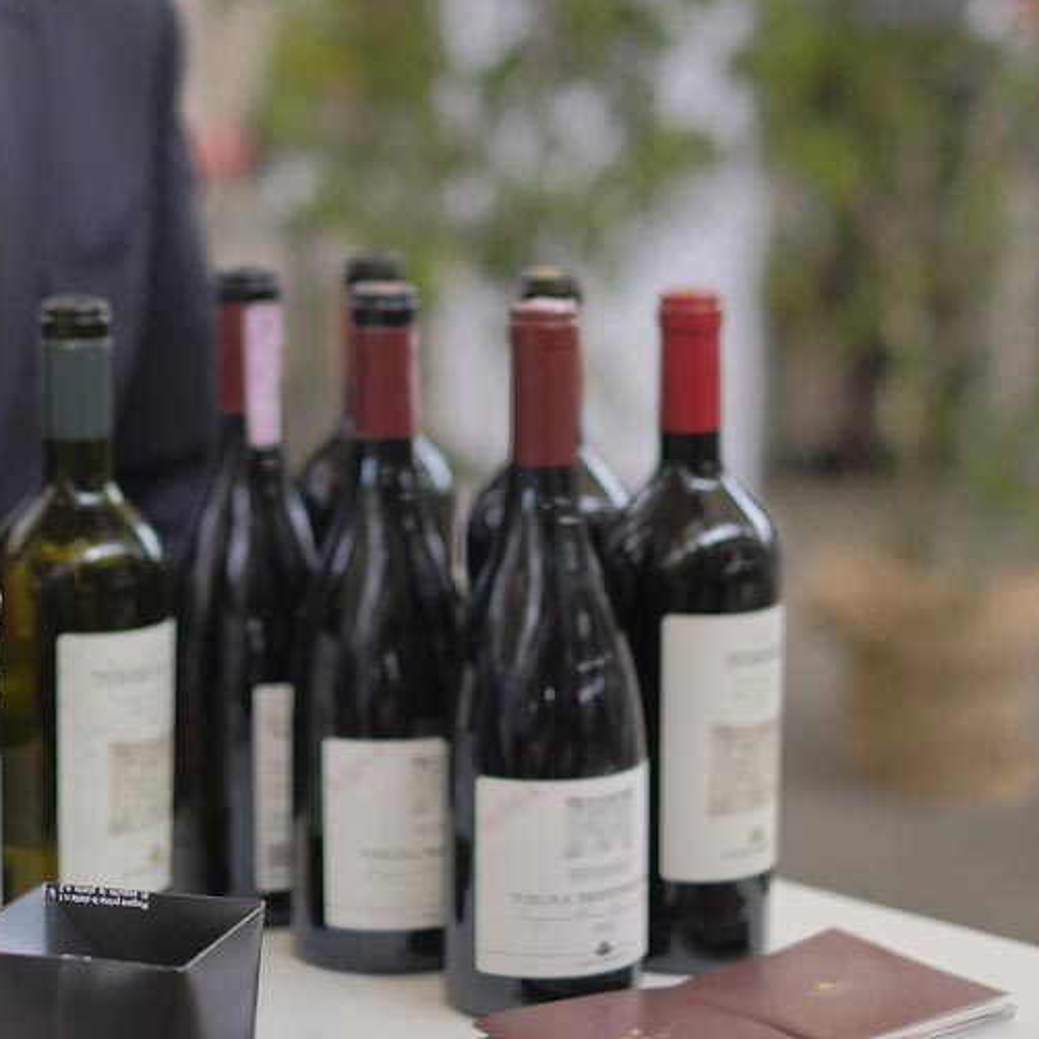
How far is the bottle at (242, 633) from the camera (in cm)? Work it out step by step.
Edge pixels: (266, 270), (225, 895)
True size ≈ 28.8 cm
Apparent size = √((266 − 225)² + (895 − 270)²) = 626 px
Focal length ≈ 3660 px
Distance = focal length × true size / apparent size = 3660 × 28.8 / 626 = 168.4 cm
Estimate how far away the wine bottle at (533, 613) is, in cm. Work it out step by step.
Edge pixels: (547, 301), (547, 1001)
True size ≈ 29.8 cm
Apparent size = 1001 − 301 = 700 px
Distance = focal length × true size / apparent size = 3660 × 29.8 / 700 = 155.8 cm
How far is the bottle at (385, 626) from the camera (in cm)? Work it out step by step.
Edge pixels: (394, 283), (363, 974)
True size ≈ 30.5 cm
Apparent size = √((394 − 363)² + (974 − 283)²) = 692 px
Distance = focal length × true size / apparent size = 3660 × 30.5 / 692 = 161.3 cm
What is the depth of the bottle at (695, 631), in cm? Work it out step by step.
Edge pixels: (669, 288), (742, 961)
True size ≈ 29.7 cm
Apparent size = √((742 − 669)² + (961 − 288)²) = 677 px
Distance = focal length × true size / apparent size = 3660 × 29.7 / 677 = 160.6 cm
